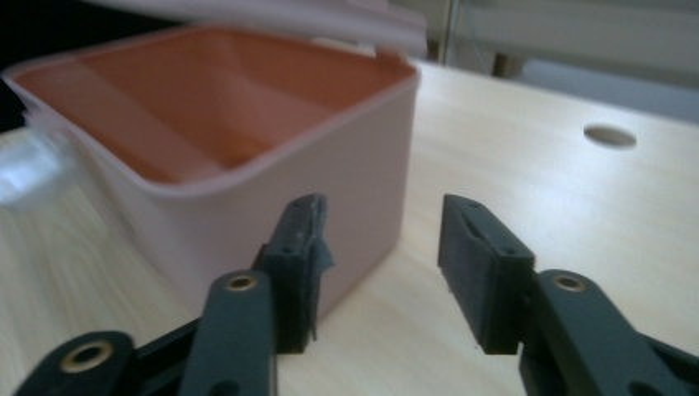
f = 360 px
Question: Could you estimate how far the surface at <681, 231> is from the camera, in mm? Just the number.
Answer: 269

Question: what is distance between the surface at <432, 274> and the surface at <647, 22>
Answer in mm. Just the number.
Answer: 1443

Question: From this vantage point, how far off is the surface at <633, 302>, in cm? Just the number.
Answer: 22

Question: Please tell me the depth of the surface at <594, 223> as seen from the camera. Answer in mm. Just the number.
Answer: 280

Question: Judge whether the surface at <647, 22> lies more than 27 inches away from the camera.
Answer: yes

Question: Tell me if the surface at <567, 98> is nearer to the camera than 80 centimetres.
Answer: yes

